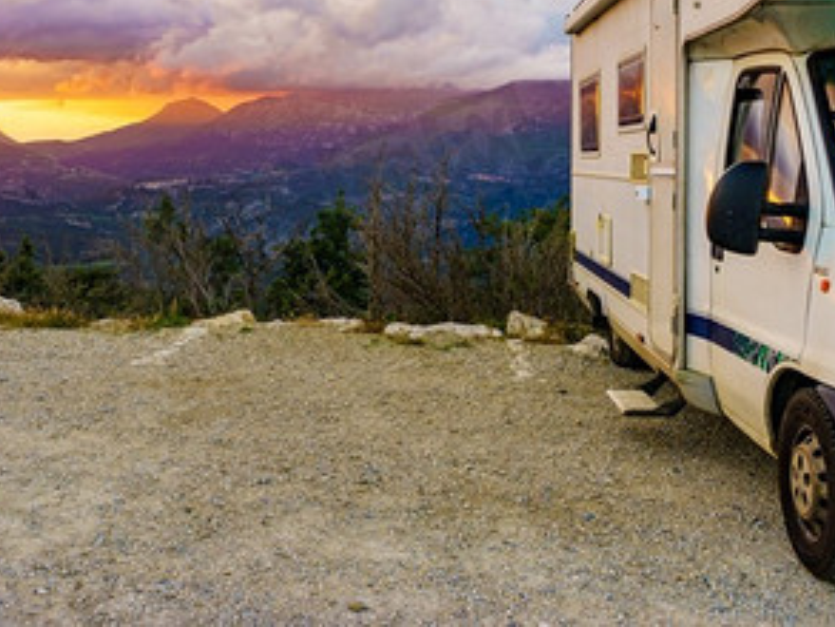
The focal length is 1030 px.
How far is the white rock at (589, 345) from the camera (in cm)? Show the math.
Opposite edges: (570, 345), (607, 353)
Actual size ≈ 34.1 cm
Size in the image = √((607 − 570)² + (353 − 345)²) = 38 px
Distance from the camera = focal length × actual size / size in the image = 1030 × 34.1 / 38 = 924.3 cm
